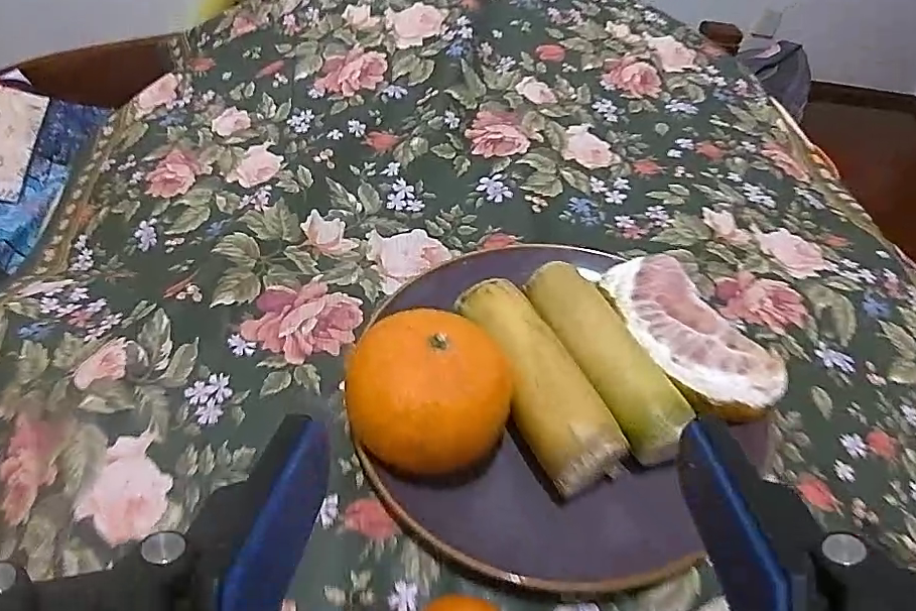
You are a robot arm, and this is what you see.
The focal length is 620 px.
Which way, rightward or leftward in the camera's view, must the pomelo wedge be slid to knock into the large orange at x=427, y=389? leftward
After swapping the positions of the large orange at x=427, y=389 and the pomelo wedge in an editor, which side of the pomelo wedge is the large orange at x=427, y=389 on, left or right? right
